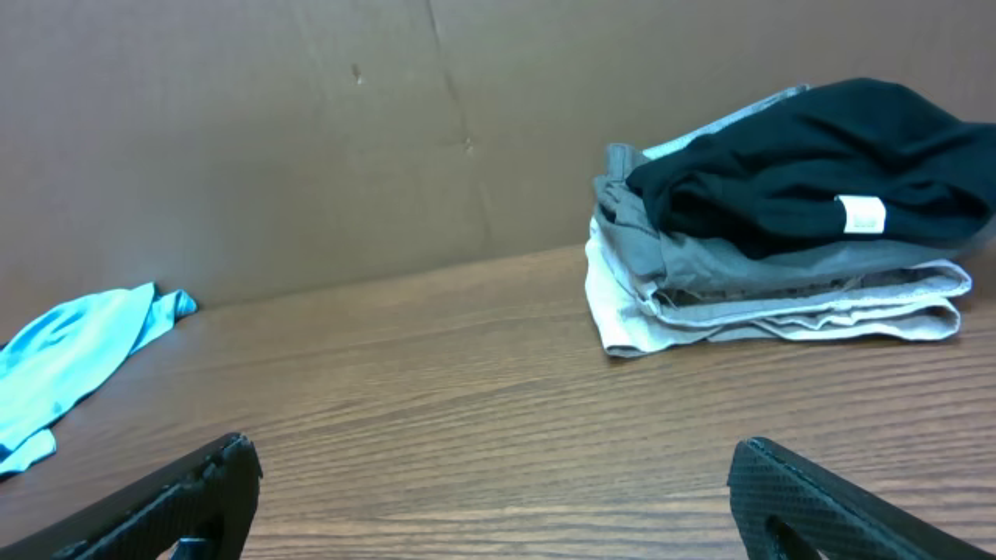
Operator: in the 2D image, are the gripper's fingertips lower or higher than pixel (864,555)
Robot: higher
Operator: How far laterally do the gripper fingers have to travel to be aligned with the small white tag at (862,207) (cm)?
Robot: right by 26.2
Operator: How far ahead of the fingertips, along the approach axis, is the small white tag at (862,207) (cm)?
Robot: 27.6
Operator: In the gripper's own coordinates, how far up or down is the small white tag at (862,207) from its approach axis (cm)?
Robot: down by 3.2
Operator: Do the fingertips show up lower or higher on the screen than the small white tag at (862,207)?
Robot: lower
